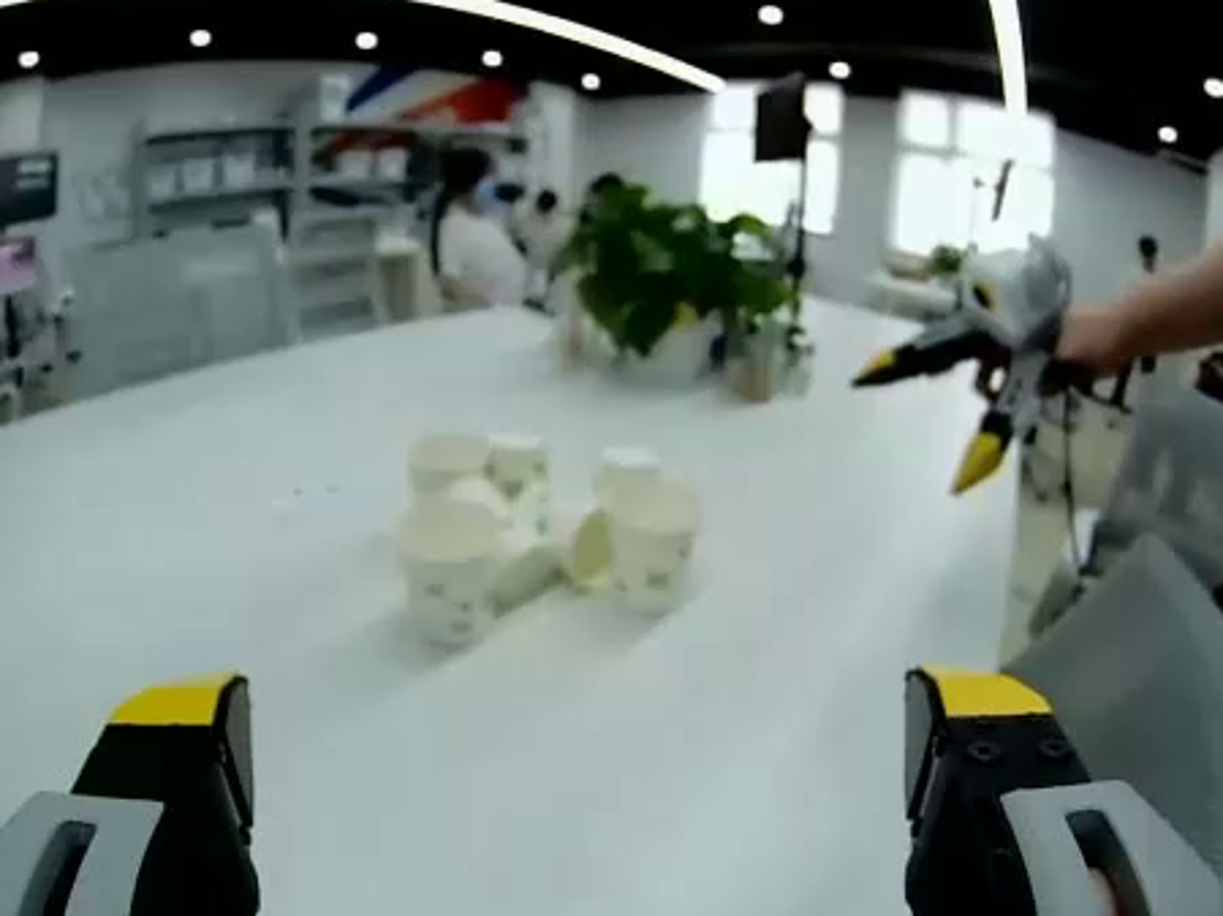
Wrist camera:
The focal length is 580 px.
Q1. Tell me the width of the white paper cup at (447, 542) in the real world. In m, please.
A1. I'd say 0.061 m.

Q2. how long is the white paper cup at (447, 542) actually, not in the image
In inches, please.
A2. around 3.8 in

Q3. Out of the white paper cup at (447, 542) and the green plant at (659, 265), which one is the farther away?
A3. The green plant is further away.

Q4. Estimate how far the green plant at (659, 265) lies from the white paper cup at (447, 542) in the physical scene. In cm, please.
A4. Looks like 54.0 cm.

